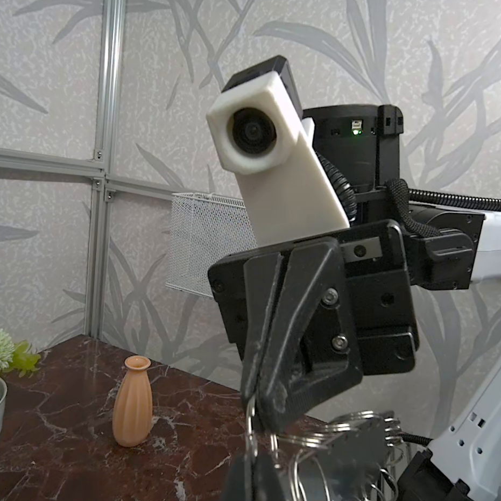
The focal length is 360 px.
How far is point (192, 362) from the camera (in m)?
0.88
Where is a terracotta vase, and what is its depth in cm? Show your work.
Pixel: (133, 406)
Edge pixels: (132, 356), (132, 446)
Apparent size = 446 - 356 = 90 px
True size ≈ 13.2 cm
Distance = focal length * true size / apparent size = 360 * 13.2 / 90 = 52.8 cm
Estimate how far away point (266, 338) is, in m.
0.14
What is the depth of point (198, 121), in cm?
79.0
